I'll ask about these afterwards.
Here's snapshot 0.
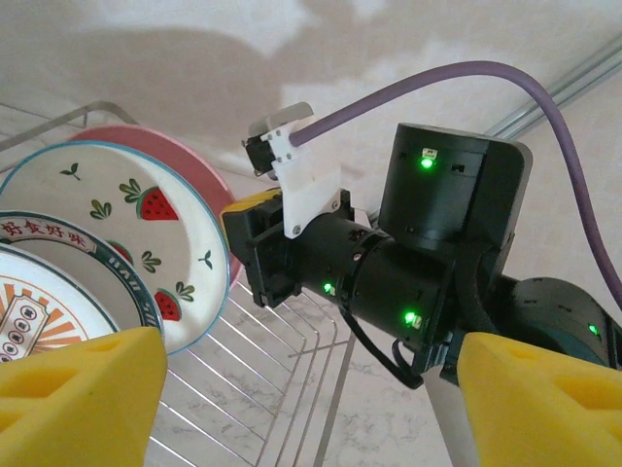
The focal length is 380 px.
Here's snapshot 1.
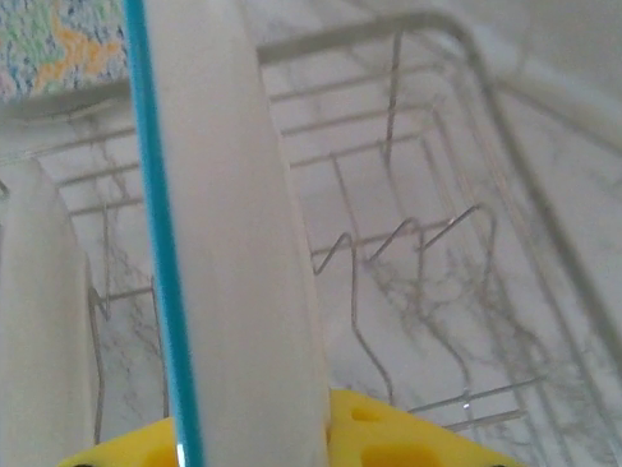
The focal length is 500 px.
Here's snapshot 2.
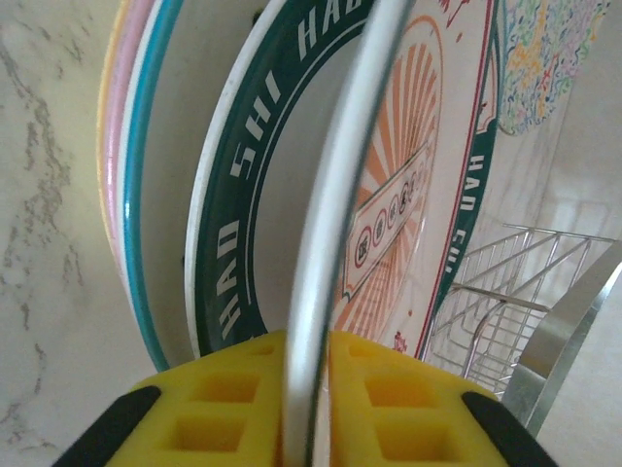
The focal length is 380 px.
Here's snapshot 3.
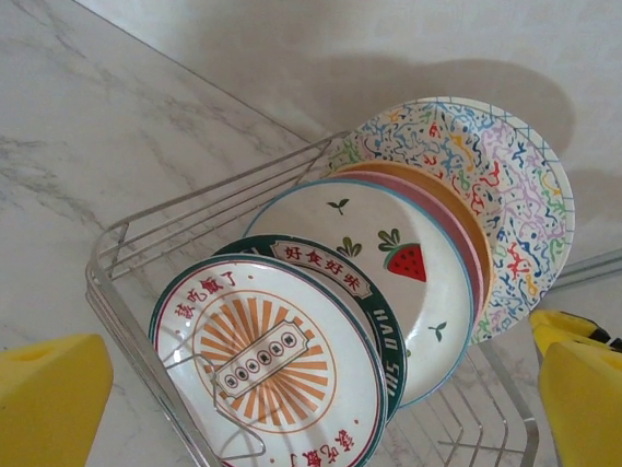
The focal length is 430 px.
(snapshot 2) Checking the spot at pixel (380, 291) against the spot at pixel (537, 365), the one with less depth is the spot at pixel (380, 291).
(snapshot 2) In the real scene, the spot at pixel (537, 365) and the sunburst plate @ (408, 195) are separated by 10.9 cm, point to point.
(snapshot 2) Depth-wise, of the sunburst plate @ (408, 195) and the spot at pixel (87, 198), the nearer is the spot at pixel (87, 198).
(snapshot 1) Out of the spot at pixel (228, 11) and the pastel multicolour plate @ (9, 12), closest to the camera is the spot at pixel (228, 11).
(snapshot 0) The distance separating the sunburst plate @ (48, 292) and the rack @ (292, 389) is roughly 34.8 cm.
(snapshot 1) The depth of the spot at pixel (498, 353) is 29.6 cm.
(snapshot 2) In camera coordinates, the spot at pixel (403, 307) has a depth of 17.6 cm.
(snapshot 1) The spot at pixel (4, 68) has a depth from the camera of 38.1 cm.
